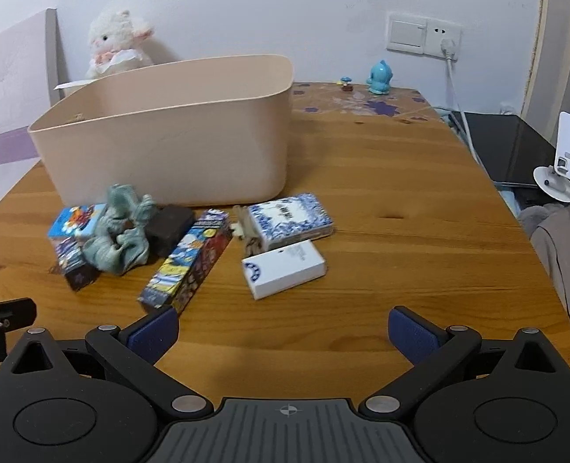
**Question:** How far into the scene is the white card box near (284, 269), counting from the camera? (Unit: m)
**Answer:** 0.252 m.

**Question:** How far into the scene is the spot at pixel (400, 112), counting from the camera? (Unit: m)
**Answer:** 0.538 m.

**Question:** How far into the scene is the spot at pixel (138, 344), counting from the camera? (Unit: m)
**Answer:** 0.092 m.

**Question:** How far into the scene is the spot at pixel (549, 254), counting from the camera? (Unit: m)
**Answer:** 0.382 m.

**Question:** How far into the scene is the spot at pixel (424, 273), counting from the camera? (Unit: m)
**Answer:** 0.262 m.

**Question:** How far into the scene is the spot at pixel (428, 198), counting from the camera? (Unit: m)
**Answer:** 0.342 m.

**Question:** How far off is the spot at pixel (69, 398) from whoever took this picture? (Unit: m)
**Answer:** 0.051 m.

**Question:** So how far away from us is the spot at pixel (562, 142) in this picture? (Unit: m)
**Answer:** 0.374 m.

